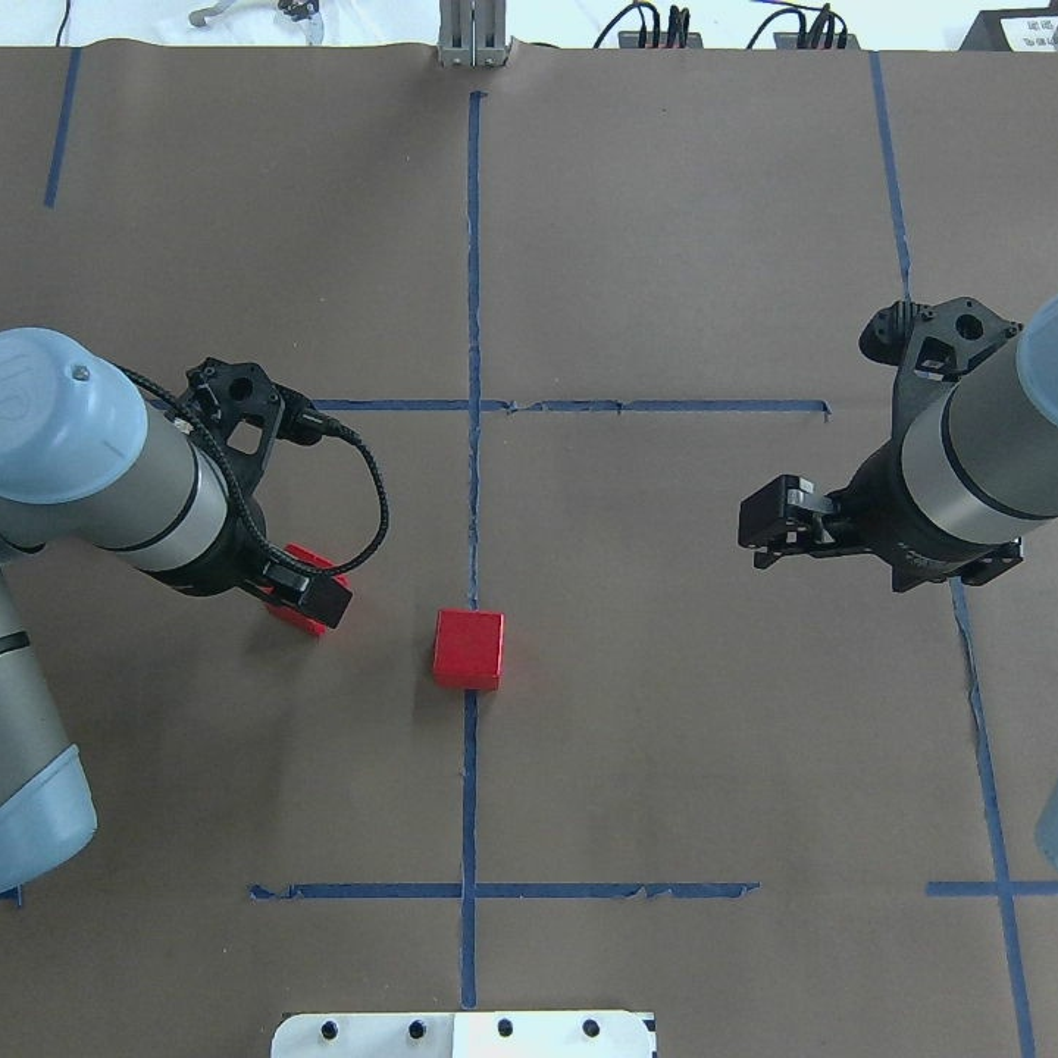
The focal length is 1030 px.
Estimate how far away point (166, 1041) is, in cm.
71.8
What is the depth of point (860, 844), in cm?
76.9
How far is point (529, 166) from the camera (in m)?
0.988
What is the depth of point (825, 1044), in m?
0.723
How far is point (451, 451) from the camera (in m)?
0.884
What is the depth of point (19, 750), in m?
0.480
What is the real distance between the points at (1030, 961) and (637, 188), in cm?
72.5
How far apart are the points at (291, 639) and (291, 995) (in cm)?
26.0
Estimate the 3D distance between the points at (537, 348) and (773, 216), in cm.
26.9
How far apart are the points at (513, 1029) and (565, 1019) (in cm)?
3.7
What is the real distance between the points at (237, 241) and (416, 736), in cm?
49.0
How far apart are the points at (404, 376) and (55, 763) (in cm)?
49.8
